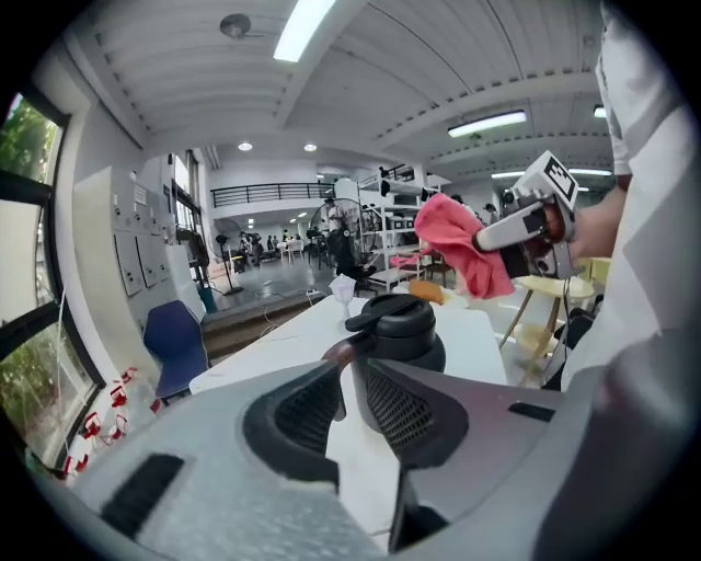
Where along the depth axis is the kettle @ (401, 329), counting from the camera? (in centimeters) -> roughly 16.8 centimeters
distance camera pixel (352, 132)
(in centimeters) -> roughly 236.9 centimeters
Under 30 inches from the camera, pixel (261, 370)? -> yes
